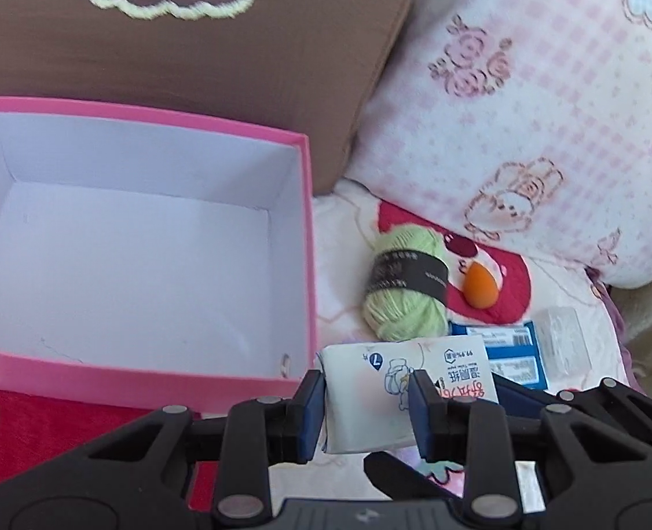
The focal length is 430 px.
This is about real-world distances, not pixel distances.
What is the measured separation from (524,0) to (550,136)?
16.3 cm

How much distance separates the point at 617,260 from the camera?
560mm

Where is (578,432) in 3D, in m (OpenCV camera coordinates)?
(0.055, 0.037, 0.078)

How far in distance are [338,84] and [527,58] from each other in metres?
0.179

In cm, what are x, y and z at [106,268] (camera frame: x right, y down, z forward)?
(-19.0, 0.2, 34.0)

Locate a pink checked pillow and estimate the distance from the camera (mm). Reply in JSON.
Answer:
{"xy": [564, 97], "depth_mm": 369}

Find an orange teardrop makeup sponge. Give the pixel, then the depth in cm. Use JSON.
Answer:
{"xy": [481, 287], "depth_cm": 45.7}

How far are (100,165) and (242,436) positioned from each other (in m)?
0.344

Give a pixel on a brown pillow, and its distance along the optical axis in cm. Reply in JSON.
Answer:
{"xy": [158, 39], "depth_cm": 28.0}

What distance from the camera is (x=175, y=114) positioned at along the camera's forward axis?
0.307 metres

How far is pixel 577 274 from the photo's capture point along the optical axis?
1.896 feet

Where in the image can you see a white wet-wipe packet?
(399, 393)

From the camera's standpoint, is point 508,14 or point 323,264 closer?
point 508,14

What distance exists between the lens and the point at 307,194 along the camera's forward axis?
1.038ft

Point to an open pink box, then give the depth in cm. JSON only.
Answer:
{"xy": [141, 372], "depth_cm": 20.9}

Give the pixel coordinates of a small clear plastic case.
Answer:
(567, 343)

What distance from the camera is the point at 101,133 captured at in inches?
12.18

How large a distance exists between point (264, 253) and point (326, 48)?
0.629 ft

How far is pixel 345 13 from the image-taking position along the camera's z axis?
0.299 meters

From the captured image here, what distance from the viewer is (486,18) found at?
12.51 inches

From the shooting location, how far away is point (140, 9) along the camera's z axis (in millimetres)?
264

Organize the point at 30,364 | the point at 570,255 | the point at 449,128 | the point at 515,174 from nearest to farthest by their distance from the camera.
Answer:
the point at 30,364
the point at 449,128
the point at 515,174
the point at 570,255

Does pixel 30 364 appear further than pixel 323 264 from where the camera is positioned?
No
